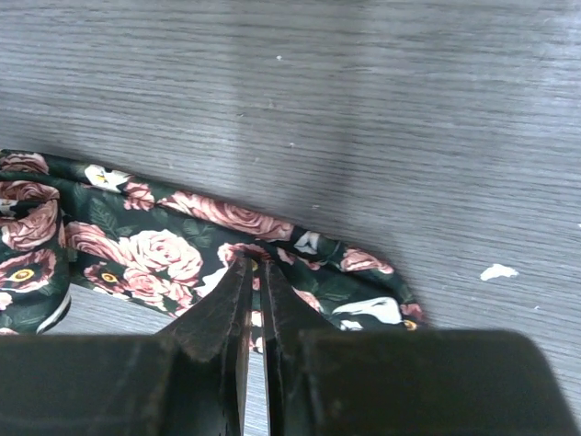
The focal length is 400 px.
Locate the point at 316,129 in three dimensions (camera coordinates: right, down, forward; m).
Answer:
(0.008, -0.027, 0.121)

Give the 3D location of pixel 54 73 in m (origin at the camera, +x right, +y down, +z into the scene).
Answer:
(-0.081, -0.050, 0.130)

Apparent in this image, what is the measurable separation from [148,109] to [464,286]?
123 millimetres

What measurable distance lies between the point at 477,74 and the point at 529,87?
0.042ft

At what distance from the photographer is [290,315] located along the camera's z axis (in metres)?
0.092

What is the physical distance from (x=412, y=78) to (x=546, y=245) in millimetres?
66

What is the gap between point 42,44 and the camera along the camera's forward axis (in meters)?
0.125

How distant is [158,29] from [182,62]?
0.036 ft

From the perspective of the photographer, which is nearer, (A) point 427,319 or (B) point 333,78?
(B) point 333,78

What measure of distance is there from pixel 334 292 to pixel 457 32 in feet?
0.279

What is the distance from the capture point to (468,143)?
113 millimetres

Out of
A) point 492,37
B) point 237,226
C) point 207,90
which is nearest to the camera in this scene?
point 492,37

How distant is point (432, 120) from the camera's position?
0.367 ft

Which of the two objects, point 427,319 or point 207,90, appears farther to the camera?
point 427,319

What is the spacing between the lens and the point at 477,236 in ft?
0.423

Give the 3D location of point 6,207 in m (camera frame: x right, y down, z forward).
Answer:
(-0.099, -0.004, 0.131)

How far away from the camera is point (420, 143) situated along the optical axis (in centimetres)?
11.6

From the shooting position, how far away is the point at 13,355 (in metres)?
0.032

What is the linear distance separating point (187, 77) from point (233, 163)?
0.100 feet

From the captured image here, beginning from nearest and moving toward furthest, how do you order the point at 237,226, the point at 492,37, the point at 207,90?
the point at 492,37
the point at 207,90
the point at 237,226

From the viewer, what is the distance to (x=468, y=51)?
10.1 centimetres

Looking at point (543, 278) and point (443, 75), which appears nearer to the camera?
point (443, 75)

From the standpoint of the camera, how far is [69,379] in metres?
0.031
